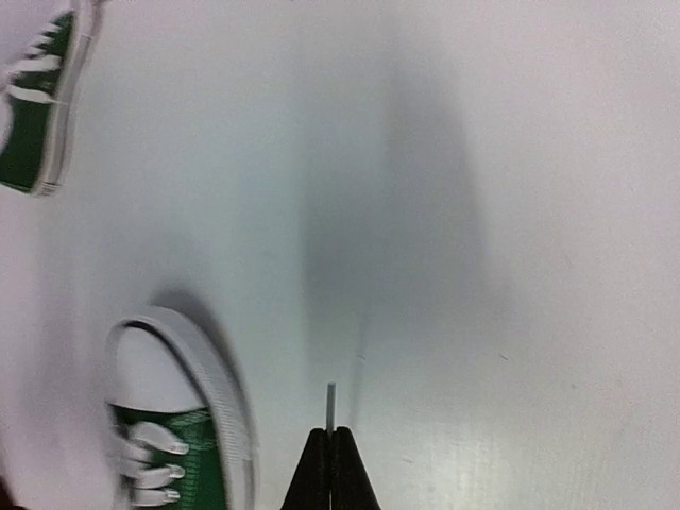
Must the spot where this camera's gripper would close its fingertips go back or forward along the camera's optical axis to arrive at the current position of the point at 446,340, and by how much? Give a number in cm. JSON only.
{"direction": "forward", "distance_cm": 8.3}

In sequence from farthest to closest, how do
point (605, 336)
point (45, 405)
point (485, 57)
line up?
1. point (45, 405)
2. point (485, 57)
3. point (605, 336)

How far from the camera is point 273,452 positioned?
20.0cm

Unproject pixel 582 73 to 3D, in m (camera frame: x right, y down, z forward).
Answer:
(0.148, -0.107, 0.163)

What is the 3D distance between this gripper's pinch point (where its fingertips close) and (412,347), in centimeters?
9.6

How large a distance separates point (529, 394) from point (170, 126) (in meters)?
0.299

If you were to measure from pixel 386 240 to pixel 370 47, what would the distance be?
0.412 ft

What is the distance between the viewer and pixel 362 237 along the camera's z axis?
19.6 centimetres

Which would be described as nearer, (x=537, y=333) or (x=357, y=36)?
(x=537, y=333)

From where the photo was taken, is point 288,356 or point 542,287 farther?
point 288,356

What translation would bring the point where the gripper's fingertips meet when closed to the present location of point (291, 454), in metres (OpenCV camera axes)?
(-0.027, 0.067, 0.102)

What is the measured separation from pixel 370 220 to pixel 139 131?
21.3 cm

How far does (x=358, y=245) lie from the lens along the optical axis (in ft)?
0.645

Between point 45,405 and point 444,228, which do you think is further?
point 45,405

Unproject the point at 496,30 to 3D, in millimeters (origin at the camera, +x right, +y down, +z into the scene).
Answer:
(102, -140, 182)

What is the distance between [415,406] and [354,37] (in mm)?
226

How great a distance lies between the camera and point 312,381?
0.197m

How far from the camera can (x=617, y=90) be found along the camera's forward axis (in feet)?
0.507

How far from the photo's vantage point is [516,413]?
0.160m

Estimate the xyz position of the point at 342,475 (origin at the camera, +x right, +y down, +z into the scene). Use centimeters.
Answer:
(0.2, 4.7, 7.0)

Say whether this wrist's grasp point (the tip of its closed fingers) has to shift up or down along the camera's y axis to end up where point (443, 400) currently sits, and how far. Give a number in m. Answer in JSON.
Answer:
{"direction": "down", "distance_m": 0.023}

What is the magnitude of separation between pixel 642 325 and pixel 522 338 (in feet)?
0.233

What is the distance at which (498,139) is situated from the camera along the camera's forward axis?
0.177 m

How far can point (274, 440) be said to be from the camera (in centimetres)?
20.0

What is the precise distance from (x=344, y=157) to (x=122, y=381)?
0.190 meters

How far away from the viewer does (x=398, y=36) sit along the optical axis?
20.1 cm

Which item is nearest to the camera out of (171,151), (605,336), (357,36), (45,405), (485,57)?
(605,336)
